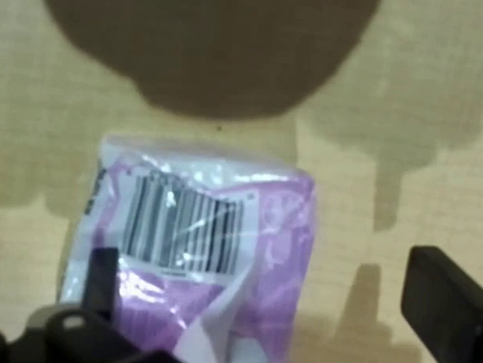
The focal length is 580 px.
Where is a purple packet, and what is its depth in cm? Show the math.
Pixel: (199, 208)
Edge pixels: (74, 239), (299, 291)
Span in the image = √((299 - 74)² + (291 - 239)²) = 231 px
Real span ≈ 6.2 cm
Depth = focal length · real span / span in the image = 580 · 6.2 / 231 = 15.6 cm
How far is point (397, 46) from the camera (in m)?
0.172
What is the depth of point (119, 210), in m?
0.152
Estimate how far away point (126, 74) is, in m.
0.162
